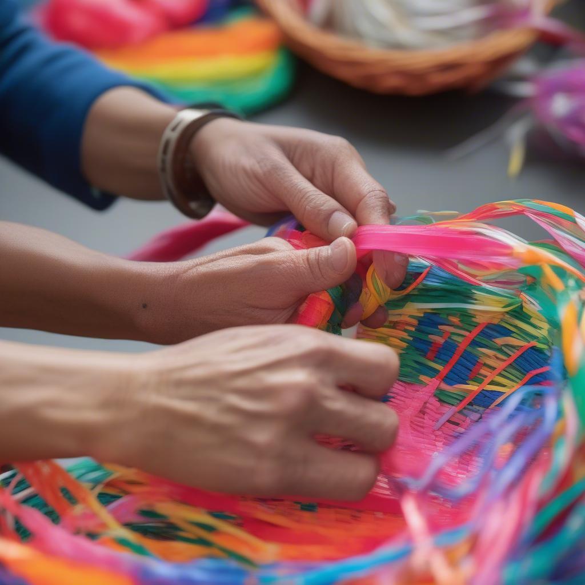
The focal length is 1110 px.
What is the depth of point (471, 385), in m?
0.522
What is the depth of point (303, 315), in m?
0.515
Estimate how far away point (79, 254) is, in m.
0.560
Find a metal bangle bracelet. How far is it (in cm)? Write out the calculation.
Position in the image: (180, 164)
Opposite edges: (183, 212), (188, 108)
Span in the image = sqrt((188 - 183)^2 + (212 - 108)^2) = 104 px
Physical span ≈ 6.0 cm
Distance = focal length * physical span / span in the image = 1110 * 6.0 / 104 = 64.0 cm
